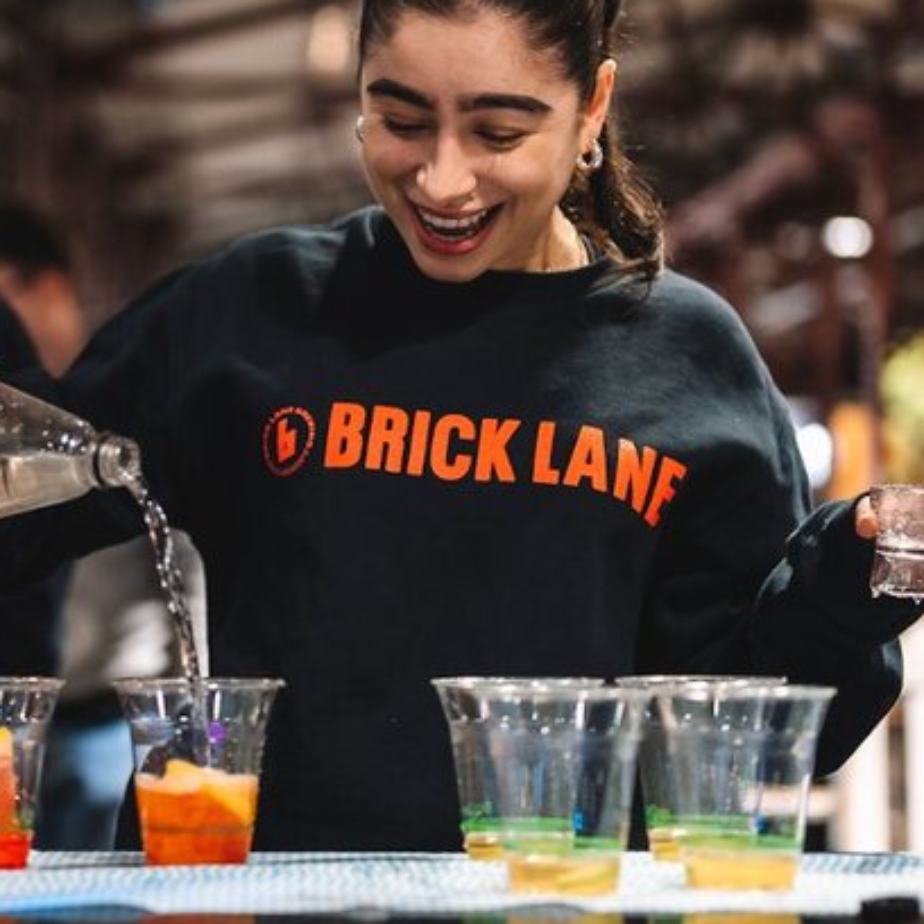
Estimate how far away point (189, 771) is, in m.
2.066
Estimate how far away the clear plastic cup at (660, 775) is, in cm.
193.0
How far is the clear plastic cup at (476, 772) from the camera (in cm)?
194.8
